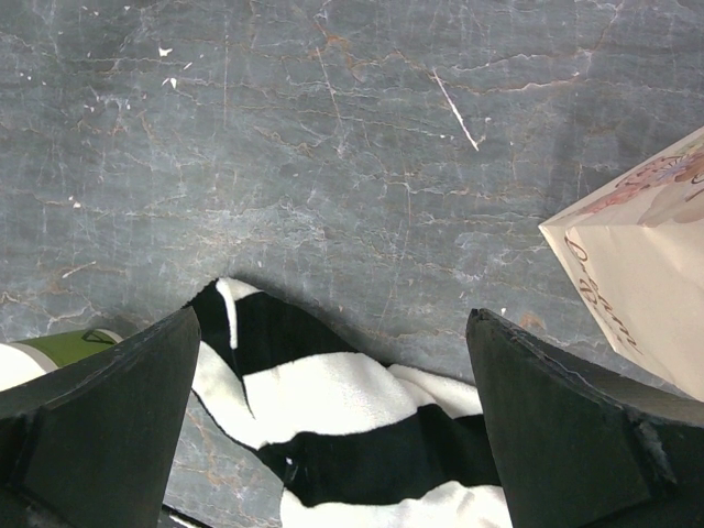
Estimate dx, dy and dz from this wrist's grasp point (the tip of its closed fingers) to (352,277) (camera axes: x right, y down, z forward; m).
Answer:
(0.007, -0.007, 0.221)

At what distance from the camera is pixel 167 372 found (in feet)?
0.393

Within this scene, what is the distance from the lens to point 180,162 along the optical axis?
375 millimetres

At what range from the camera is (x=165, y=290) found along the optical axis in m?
0.384

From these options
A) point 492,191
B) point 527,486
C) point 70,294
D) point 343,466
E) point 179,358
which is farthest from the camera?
point 70,294

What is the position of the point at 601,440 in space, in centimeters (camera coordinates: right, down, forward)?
(3.9, 2.8, 7.6)

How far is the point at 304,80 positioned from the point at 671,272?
27.4cm

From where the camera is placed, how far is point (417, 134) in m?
0.359

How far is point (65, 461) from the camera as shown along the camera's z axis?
0.245ft

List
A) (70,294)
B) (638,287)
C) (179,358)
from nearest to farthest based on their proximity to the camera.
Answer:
1. (179,358)
2. (638,287)
3. (70,294)

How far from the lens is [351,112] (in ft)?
1.187

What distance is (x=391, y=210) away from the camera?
1.196ft

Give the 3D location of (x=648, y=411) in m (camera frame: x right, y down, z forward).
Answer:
(0.044, 0.022, 0.071)

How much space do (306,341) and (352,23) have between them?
23.9 cm

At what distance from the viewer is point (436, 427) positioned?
34.7 cm

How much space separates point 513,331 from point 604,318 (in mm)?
245

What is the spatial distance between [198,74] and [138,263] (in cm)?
15.9

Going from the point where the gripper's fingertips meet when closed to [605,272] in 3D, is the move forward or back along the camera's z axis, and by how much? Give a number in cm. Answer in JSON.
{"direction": "forward", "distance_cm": 12.7}

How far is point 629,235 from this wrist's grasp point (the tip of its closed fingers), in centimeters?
16.2

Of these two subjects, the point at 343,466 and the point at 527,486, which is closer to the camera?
the point at 527,486

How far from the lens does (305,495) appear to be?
345mm

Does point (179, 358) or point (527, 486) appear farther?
point (179, 358)

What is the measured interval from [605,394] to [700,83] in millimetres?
361

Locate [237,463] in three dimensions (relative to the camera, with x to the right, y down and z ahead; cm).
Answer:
(-9.6, 16.6, 38.9)

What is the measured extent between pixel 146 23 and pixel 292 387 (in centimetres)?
30.5

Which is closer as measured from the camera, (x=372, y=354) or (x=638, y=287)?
(x=638, y=287)

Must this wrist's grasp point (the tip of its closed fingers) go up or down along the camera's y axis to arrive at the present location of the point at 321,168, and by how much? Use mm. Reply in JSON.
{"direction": "up", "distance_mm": 90}
